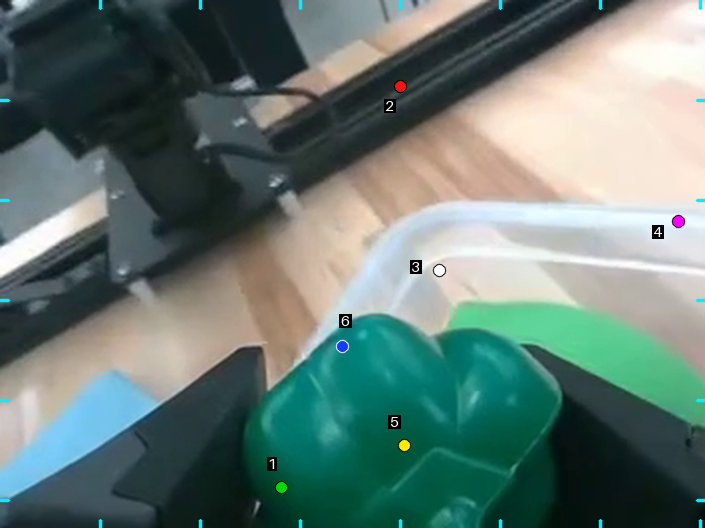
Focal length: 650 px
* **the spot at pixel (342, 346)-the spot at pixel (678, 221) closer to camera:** the spot at pixel (342, 346)
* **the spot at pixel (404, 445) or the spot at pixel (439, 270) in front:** the spot at pixel (404, 445)
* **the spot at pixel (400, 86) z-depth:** 17 inches
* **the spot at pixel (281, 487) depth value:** 3 inches
